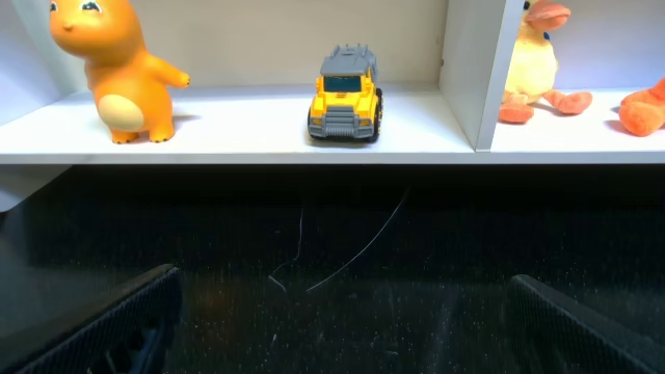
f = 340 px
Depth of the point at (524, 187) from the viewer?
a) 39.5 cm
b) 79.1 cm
a) 39.5 cm
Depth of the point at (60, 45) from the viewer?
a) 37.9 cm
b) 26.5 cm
b) 26.5 cm
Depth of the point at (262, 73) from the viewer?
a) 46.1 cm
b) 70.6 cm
a) 46.1 cm
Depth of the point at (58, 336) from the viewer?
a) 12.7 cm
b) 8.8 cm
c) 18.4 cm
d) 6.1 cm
d) 6.1 cm
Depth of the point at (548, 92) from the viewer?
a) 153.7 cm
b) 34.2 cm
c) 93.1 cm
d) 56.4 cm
b) 34.2 cm
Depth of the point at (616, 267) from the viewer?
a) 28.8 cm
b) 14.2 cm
a) 28.8 cm
